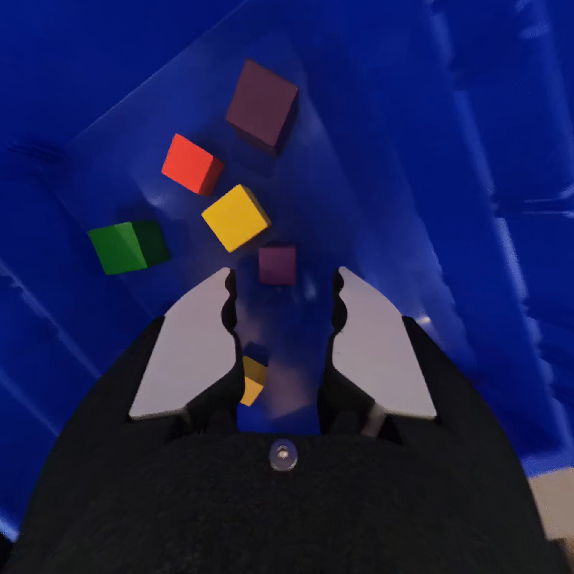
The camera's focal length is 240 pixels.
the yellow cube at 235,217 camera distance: 0.120m
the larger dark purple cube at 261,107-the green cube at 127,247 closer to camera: the larger dark purple cube
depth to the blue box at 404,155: 0.124m
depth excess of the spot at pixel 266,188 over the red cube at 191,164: 0.021m
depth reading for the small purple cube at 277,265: 0.131m
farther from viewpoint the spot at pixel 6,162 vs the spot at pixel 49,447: the spot at pixel 6,162
